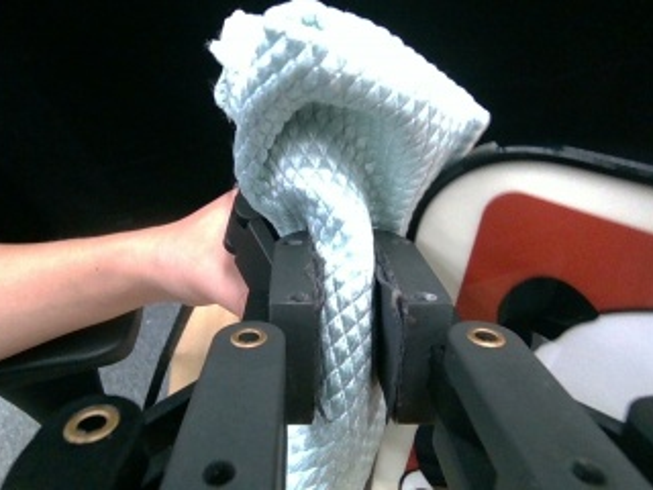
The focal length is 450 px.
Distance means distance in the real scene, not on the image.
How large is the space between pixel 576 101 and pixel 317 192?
1223 mm

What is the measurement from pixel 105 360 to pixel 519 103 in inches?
42.77

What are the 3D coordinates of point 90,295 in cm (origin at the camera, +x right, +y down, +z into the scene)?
(-14.8, 3.1, 27.0)

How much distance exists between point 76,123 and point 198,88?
12.55 inches

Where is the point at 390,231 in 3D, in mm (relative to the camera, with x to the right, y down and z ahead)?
(15, -3, 103)

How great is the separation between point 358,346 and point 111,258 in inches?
8.95

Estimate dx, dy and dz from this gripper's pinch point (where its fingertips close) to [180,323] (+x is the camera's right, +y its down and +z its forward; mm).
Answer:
(-142, 68, 301)

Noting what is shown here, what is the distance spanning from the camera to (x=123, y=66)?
952 millimetres

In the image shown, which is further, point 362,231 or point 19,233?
point 19,233

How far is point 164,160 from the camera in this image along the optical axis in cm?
114.2

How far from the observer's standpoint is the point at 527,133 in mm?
1159

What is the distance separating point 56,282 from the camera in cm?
26.6

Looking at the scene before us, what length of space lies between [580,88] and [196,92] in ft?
2.963

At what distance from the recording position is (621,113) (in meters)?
1.131

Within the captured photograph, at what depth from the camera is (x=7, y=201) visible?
115.9cm

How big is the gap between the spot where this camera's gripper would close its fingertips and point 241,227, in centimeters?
8.8

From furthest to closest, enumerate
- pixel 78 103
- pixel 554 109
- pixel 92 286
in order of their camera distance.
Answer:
pixel 554 109 → pixel 78 103 → pixel 92 286

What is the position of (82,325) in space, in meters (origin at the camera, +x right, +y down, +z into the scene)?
(-0.165, 0.054, 0.290)

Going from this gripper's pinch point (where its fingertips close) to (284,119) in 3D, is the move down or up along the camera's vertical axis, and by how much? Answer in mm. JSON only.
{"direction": "up", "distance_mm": 31}

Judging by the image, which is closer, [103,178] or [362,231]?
[362,231]

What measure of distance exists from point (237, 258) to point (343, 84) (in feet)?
0.422

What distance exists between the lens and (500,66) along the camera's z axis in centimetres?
101.5

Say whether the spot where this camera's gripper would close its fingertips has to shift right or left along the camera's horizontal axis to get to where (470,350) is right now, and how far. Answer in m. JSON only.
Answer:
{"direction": "right", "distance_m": 0.018}

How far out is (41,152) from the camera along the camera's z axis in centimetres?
108.3

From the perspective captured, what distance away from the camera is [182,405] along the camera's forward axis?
0.066 m

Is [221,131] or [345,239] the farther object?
[221,131]

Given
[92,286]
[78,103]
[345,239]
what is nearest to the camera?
[345,239]
